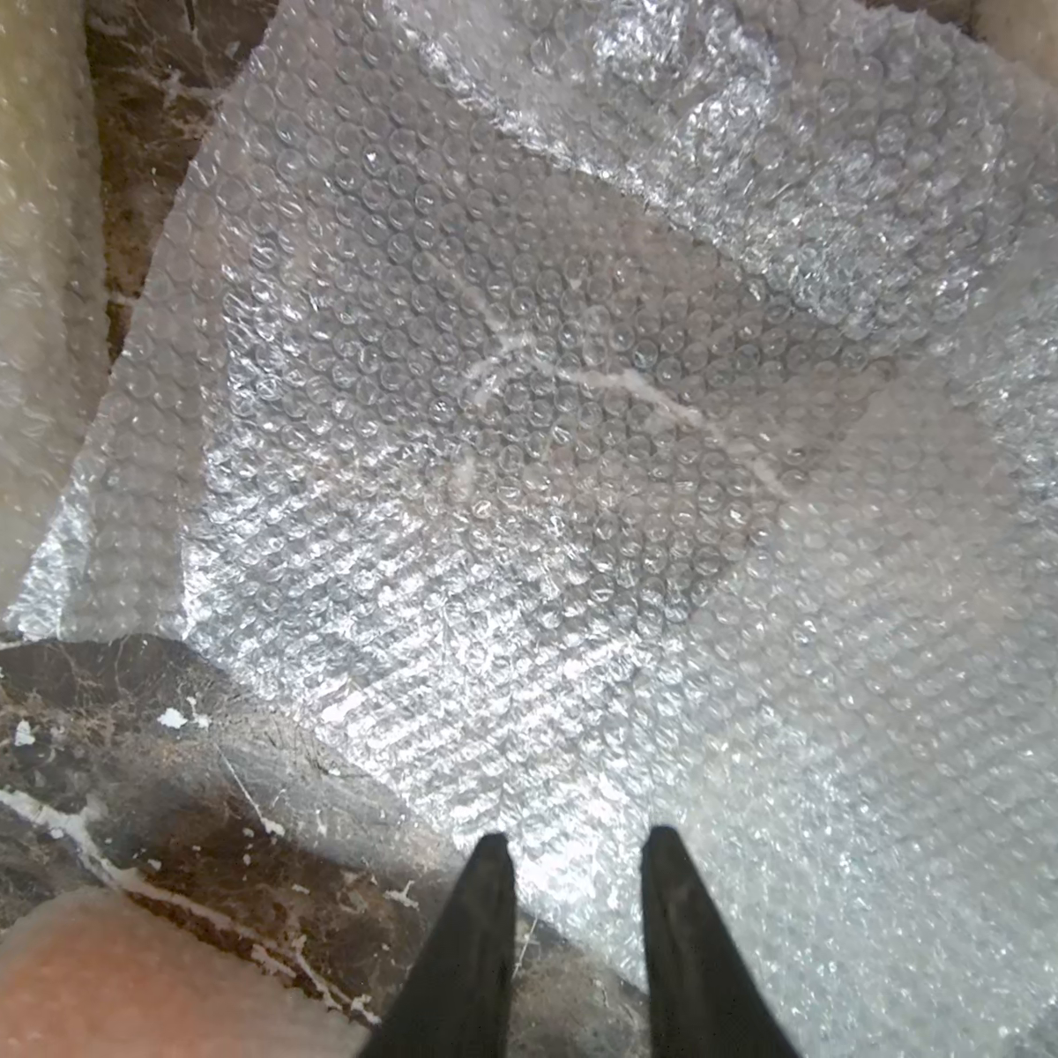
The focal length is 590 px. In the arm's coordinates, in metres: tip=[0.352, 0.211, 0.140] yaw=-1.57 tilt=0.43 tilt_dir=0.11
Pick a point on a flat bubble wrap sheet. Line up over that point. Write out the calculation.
Flat bubble wrap sheet: at (648, 458)
Going straight down, the gripper lands at: (595, 659)
Gap right in the picture: about 0.018 m
Gap up in the picture: about 0.069 m
Picture right, in the arm's axes = (cos(yaw), sin(yaw)) = (cos(-1.57), sin(-1.57)) = (0.001, -1.000)
Picture up, in the arm's axes = (-sin(yaw), cos(yaw)) = (1.000, 0.001)
Move = gap right * picture right + gap up * picture up = 0.018 * (0.001, -1.000) + 0.069 * (1.000, 0.001) = (0.069, -0.018) m
Goal = tip + move = (0.352, 0.211) + (0.069, -0.018) = (0.421, 0.193) m
Distance to move = sqrt(0.069^2 + (-0.018)^2) = 0.071 m
Lined up before the move (within 0.02 m)? 0.071 >= 0.02, so no
